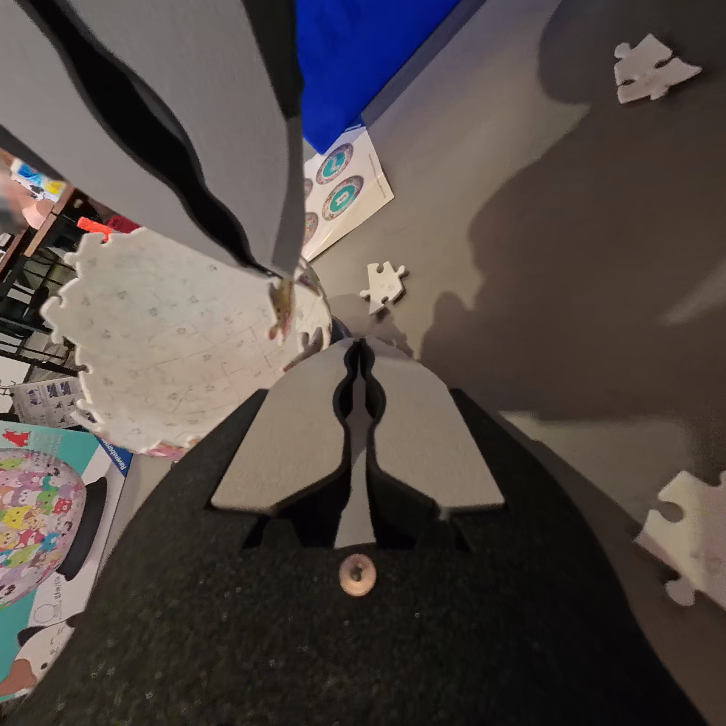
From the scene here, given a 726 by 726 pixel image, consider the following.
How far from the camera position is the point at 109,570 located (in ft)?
0.174

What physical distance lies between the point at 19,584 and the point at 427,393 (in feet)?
1.185

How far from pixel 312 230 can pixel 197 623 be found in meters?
0.276

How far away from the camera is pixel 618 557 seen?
9.6cm

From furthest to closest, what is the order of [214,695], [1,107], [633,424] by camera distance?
[633,424] > [1,107] > [214,695]

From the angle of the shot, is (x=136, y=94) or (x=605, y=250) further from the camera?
(x=605, y=250)

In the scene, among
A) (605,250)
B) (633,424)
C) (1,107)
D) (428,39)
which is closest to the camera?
(1,107)

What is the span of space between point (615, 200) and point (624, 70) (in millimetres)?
77

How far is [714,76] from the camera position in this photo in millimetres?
128

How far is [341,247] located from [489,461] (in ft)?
0.679

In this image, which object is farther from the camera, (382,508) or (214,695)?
(382,508)

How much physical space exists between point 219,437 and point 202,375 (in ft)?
0.488

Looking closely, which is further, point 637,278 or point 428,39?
point 428,39

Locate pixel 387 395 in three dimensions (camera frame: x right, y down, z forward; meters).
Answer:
(0.007, 0.010, 0.092)

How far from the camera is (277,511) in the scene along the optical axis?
0.062 metres

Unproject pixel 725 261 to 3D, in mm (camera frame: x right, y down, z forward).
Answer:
(126, -35, 106)

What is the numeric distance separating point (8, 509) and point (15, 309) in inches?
177.65

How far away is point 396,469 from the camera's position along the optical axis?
0.230 feet

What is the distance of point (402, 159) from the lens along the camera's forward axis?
9.18 inches

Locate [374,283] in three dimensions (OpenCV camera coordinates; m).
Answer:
(0.008, -0.052, 0.200)

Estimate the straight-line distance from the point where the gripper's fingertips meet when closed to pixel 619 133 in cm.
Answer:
15.7

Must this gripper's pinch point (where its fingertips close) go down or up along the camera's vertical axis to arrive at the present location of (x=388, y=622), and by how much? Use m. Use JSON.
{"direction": "down", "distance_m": 0.047}

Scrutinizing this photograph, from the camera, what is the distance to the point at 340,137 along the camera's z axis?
0.303 metres

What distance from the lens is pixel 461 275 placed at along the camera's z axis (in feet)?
0.546

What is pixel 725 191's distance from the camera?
11.3 centimetres

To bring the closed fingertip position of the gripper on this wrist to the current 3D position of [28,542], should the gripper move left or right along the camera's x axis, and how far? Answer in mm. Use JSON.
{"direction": "left", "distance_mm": 269}

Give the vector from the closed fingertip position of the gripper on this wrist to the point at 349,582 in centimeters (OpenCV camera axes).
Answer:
(-0.1, 4.6, -9.3)
